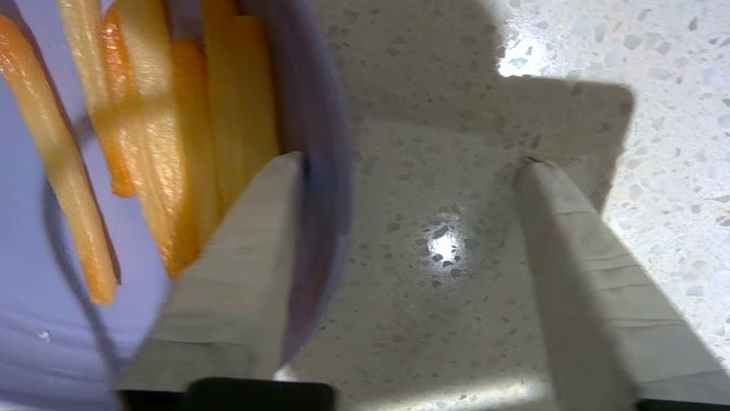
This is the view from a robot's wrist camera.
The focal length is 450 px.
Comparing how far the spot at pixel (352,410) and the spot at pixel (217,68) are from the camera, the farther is the spot at pixel (352,410).
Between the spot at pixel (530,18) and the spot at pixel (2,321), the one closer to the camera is the spot at pixel (530,18).
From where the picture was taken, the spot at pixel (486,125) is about 5 inches away.
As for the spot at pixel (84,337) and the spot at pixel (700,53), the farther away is the spot at pixel (84,337).
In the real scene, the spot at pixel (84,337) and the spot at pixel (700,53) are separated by 9 inches, point to point.
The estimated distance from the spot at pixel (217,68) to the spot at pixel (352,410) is 6 inches.
